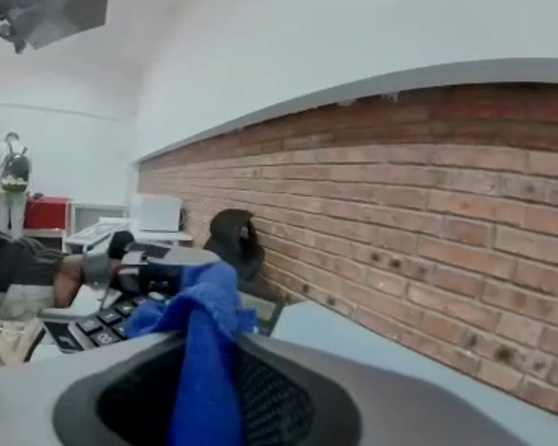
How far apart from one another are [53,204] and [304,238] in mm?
3359

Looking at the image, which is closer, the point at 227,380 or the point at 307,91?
the point at 227,380

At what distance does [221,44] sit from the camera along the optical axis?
3.337ft

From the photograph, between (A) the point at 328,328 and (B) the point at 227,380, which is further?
(A) the point at 328,328

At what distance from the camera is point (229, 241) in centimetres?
86.3

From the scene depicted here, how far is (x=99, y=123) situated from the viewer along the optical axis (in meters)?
2.55

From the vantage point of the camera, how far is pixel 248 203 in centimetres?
106.7

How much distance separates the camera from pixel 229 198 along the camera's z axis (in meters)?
1.18

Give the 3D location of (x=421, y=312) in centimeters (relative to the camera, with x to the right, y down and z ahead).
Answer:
(37.1, 22.1, 55.4)

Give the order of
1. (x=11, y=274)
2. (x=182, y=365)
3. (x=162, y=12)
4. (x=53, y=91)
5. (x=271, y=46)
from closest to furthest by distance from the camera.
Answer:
(x=182, y=365)
(x=11, y=274)
(x=271, y=46)
(x=162, y=12)
(x=53, y=91)

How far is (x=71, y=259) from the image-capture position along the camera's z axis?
168 millimetres

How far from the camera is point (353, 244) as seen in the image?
70.5cm

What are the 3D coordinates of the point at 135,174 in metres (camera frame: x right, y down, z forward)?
(-2.097, -0.739, 2.900)

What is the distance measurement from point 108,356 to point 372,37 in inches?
29.32

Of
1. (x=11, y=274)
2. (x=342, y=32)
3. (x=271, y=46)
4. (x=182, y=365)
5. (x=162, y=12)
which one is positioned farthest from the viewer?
(x=162, y=12)

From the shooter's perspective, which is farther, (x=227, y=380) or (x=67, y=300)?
(x=67, y=300)

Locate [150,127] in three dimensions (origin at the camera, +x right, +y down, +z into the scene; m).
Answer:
(-1.303, -1.026, 2.032)

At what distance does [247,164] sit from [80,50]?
381.3cm

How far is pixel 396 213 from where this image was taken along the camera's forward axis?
0.62m

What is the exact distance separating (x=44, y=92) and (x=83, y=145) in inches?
43.43

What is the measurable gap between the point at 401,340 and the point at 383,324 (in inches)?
2.62

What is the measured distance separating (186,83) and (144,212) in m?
0.96

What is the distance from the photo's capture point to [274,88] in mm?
753
